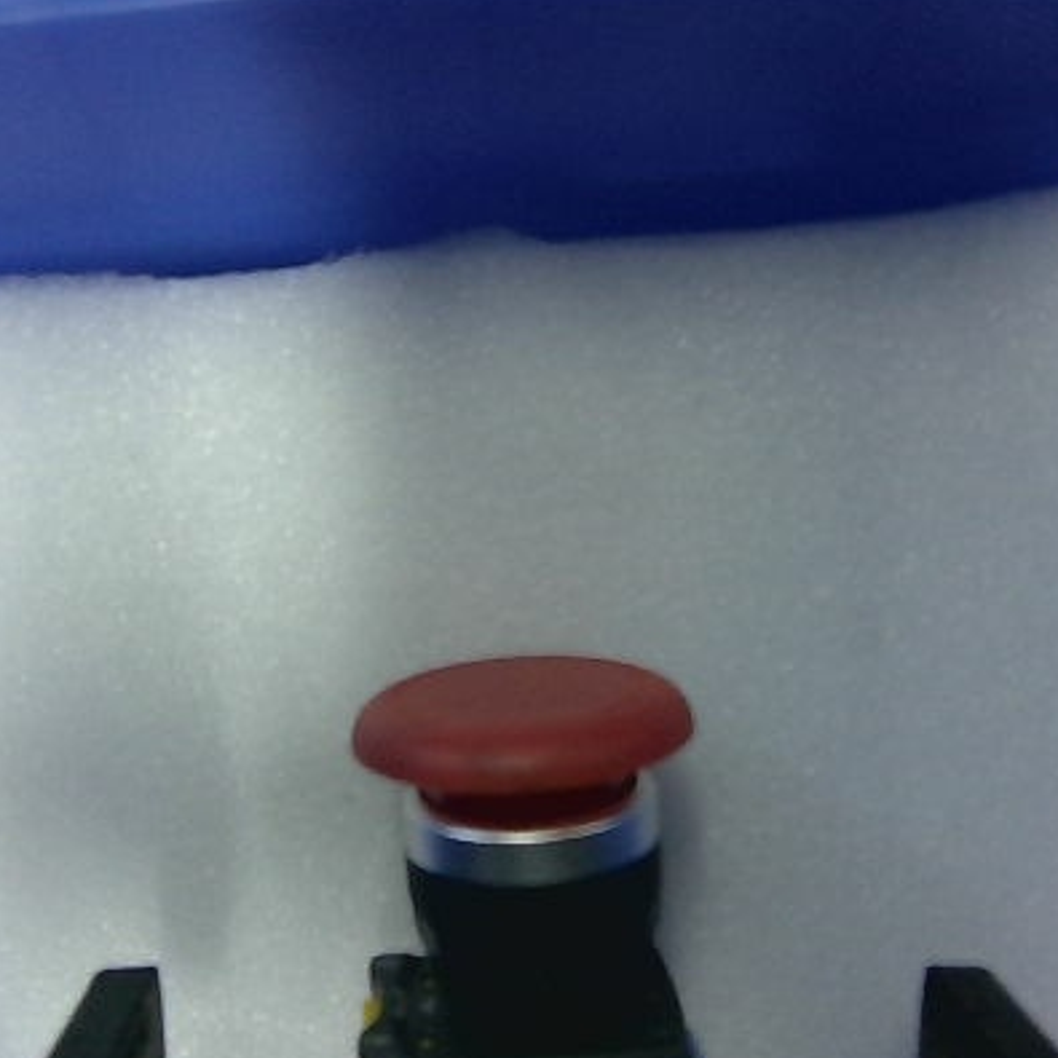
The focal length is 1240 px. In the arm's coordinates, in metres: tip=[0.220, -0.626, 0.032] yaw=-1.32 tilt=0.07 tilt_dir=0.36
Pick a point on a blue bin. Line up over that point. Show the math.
Blue bin: pixel (713, 65)
Where the gripper would land: (553, 991)
Offset right in the picture ~ 0.019 m
Offset up in the picture ~ 0.111 m
Picture right, in the arm's axes = (cos(yaw), sin(yaw)) = (cos(-1.32), sin(-1.32)) = (0.248, -0.969)
Picture up, in the arm's axes = (-sin(yaw), cos(yaw)) = (0.969, 0.248)
Move = offset right * picture right + offset up * picture up = 0.019 * (0.248, -0.969) + 0.111 * (0.969, 0.248) = (0.112, 0.009) m
New position = tip + move = (0.220, -0.626) + (0.112, 0.009) = (0.332, -0.617) m
Distance to move = sqrt(0.112**2 + 0.009**2) = 0.112 m
Lined up before moving (within 0.02 m)? 0.112 >= 0.02, so no
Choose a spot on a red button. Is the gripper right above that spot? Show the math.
Red button: pixel (512, 727)
Where the gripper would land: (553, 991)
Offset right in the picture ~ -0.004 m
Offset up in the picture ~ 0.039 m
Picture right, in the arm's axes = (cos(yaw), sin(yaw)) = (cos(-1.32), sin(-1.32)) = (0.248, -0.969)
Picture up, in the arm's axes = (-sin(yaw), cos(yaw)) = (0.969, 0.248)
Move = offset right * picture right + offset up * picture up = -0.004 * (0.248, -0.969) + 0.039 * (0.969, 0.248) = (0.037, 0.014) m
New position = tip + move = (0.220, -0.626) + (0.037, 0.014) = (0.257, -0.612) m
Distance to move = sqrt(0.037**2 + 0.014**2) = 0.040 m
Lined up (within 0.02 m)? 0.040 >= 0.02, so no
